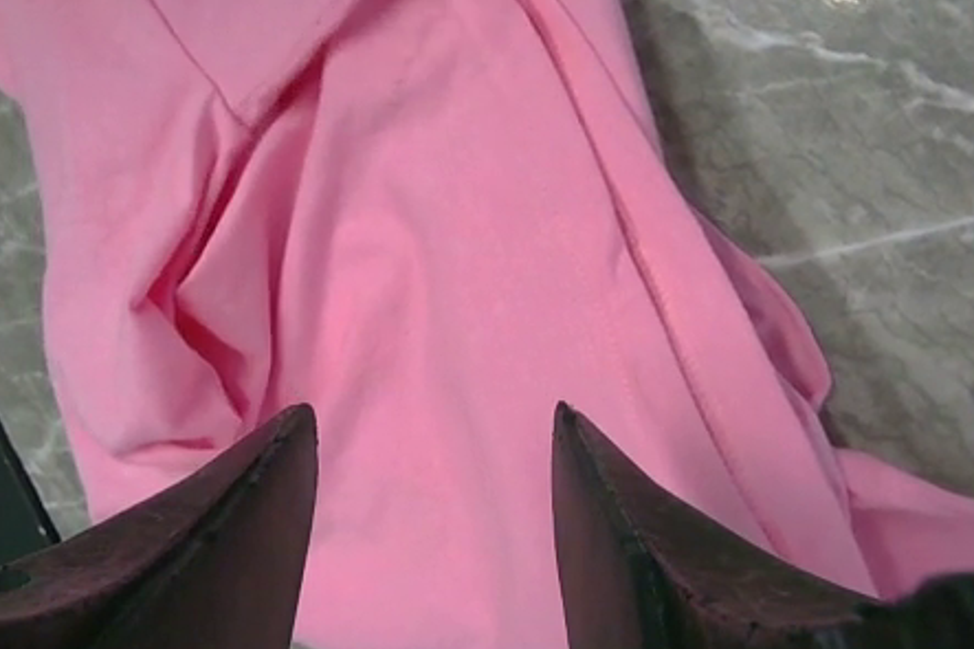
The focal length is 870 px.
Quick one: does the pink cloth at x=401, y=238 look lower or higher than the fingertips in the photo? higher
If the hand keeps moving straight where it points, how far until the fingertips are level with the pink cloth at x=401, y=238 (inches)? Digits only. 4.1
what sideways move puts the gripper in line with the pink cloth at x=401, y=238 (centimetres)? 1.4 to the left
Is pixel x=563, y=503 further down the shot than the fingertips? yes
